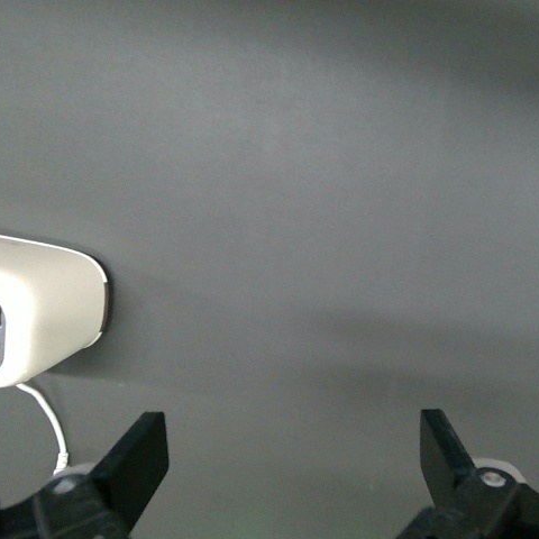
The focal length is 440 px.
I can touch the toaster at pixel (x=27, y=309) with my fingertips by moving 286 mm to the left, 3 mm up and 269 mm forward.
